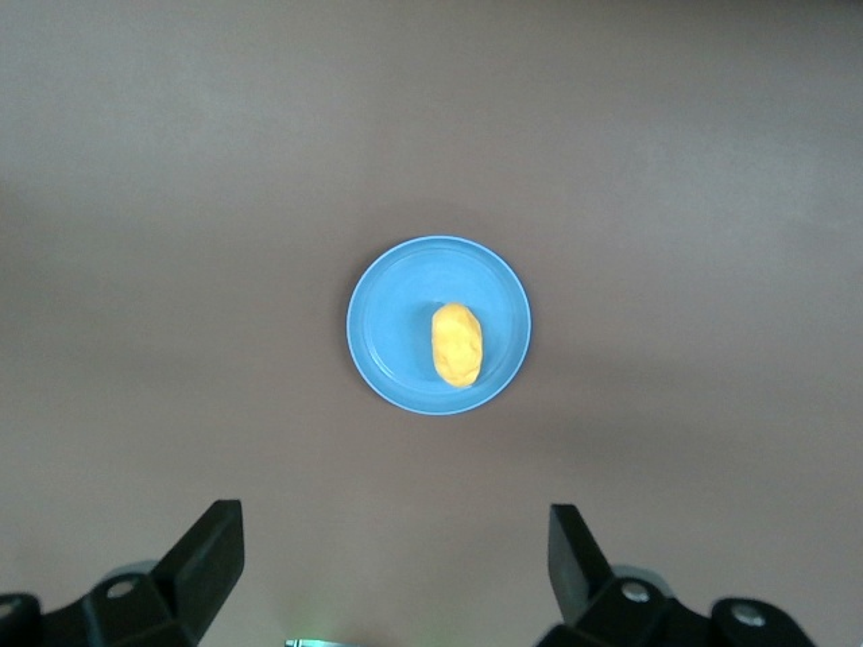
longest dimension the potato
I need it in m. Roughly is fine.
Answer: About 0.09 m.
Before the grasp: does the plate fit within a 0.1 m grip aperture? Yes or no?
Answer: No.
Exceeds 0.08 m in width: the potato? Yes or no?
Answer: No.
Depth of the plate from the viewer? I need it in m. Roughly is fine.
Answer: About 0.56 m.
